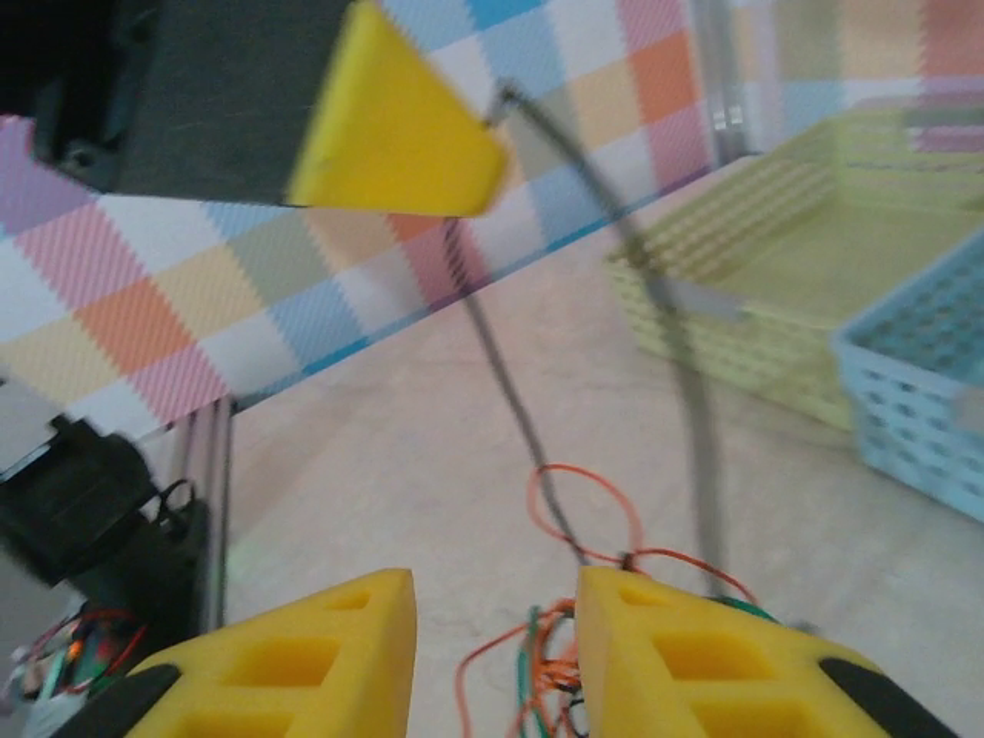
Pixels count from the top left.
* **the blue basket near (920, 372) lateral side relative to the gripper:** right
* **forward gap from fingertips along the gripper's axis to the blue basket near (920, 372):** 15.8 cm
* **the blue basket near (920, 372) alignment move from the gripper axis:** 18.1 cm right; 3.9 cm down
